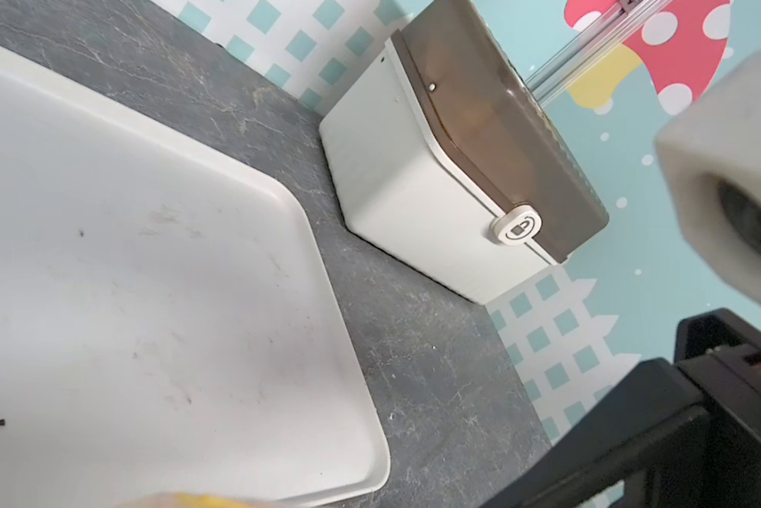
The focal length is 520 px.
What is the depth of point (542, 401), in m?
0.785
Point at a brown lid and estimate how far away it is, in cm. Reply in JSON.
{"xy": [496, 135], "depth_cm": 49.6}
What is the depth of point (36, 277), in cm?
25.1
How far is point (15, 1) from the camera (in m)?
0.341
